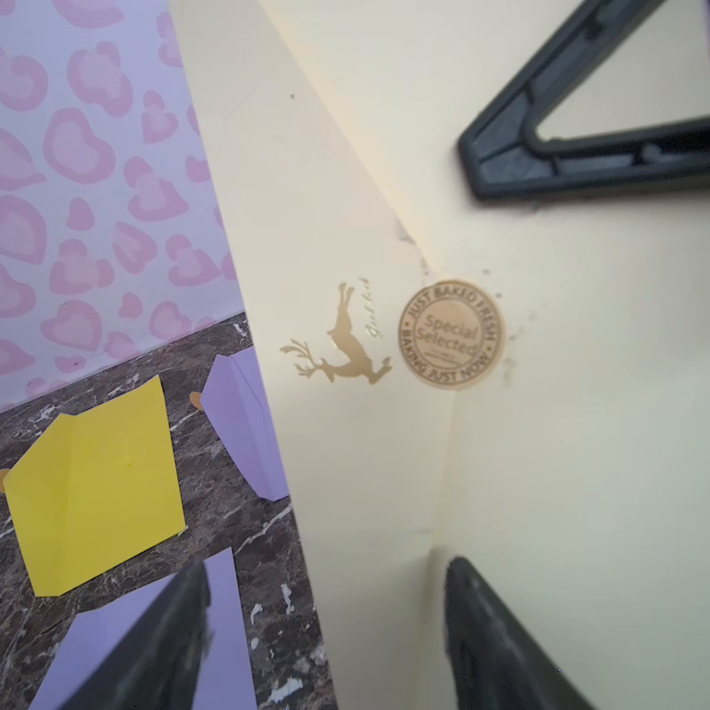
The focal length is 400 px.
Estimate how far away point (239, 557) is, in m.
0.329
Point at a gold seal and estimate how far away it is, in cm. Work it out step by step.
Location: (452, 333)
Opposite edges: (413, 296), (487, 370)
Apparent span = √((487 - 413)² + (370 - 296)²) = 105 px
Physical span ≈ 2.4 cm
Depth = focal length × physical span / apparent span = 400 × 2.4 / 105 = 9.1 cm
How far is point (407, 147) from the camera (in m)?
0.096
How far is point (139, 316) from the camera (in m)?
0.565
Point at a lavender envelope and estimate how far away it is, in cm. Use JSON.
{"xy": [97, 629], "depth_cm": 30.8}
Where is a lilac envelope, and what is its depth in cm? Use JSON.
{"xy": [235, 403], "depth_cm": 44.4}
